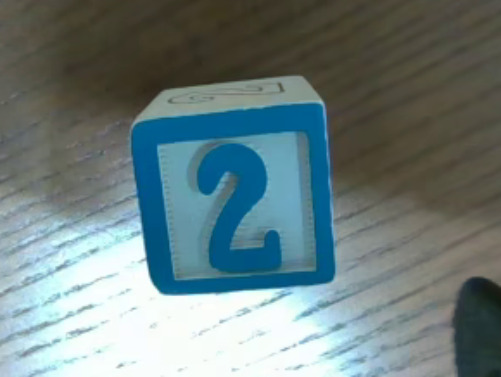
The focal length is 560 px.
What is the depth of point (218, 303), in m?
0.122
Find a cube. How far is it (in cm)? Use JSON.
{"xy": [228, 139], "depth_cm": 8.3}
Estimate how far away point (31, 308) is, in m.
0.125
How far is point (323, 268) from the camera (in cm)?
8.7
